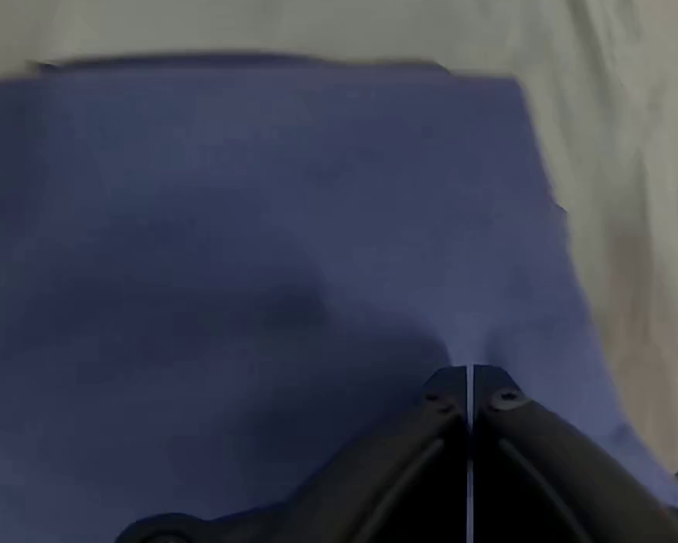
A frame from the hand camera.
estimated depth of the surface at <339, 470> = 7.6 cm.
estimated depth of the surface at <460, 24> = 16.9 cm.
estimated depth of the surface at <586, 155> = 18.4 cm.
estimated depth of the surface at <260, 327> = 12.9 cm.
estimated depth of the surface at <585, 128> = 18.7 cm.
